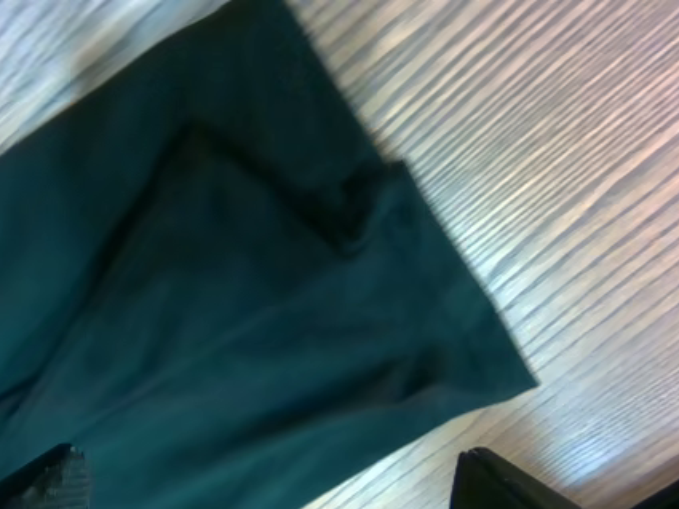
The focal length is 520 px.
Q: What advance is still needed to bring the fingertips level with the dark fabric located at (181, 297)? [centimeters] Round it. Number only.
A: 10
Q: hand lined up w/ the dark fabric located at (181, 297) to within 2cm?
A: Nope.
